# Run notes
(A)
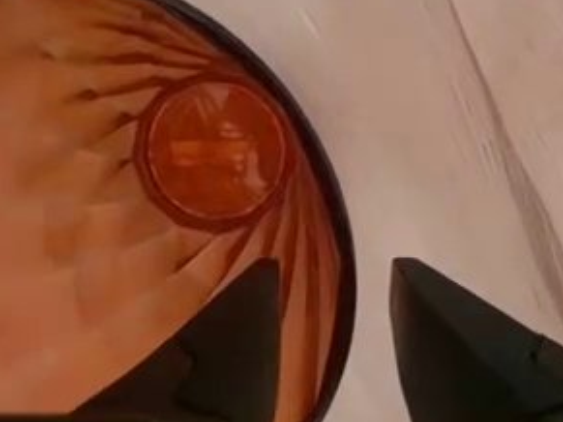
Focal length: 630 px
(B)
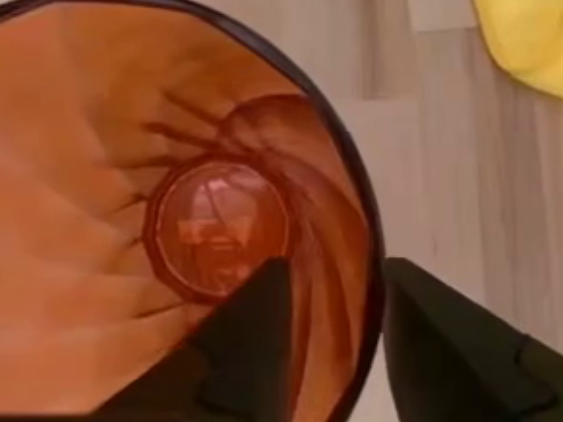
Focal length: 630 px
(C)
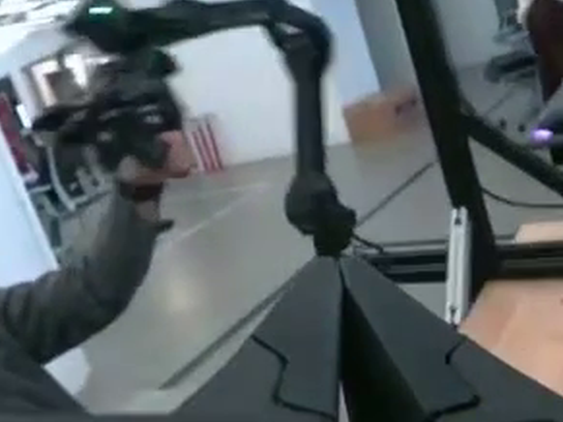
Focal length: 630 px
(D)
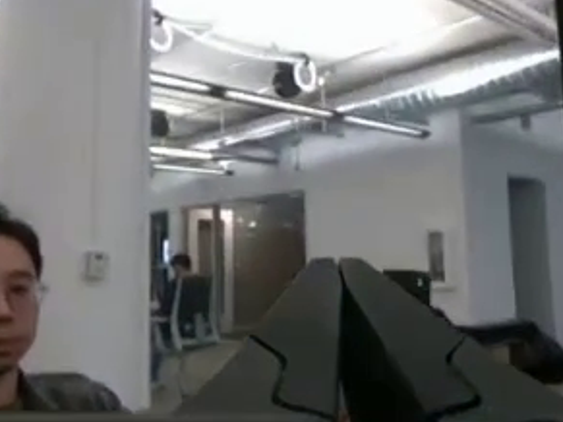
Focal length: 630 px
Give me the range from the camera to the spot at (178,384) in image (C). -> ~2.637 meters
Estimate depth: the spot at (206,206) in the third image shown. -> ~5.212 meters
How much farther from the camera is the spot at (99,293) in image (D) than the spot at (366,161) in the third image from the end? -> 2.423 meters
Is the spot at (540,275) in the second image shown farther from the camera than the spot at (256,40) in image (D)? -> no
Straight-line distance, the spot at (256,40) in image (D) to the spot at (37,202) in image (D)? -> ~2.384 meters
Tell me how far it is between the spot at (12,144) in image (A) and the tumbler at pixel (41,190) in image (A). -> ~0.021 meters
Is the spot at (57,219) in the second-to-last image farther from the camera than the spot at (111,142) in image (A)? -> yes
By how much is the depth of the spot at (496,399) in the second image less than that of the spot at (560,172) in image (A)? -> 0.173 meters
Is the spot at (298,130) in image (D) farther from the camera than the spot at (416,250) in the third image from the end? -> yes
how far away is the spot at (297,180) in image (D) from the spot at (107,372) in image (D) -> ~3.057 meters
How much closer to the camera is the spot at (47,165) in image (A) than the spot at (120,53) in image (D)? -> 2.565 meters
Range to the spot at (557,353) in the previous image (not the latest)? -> ~0.646 meters
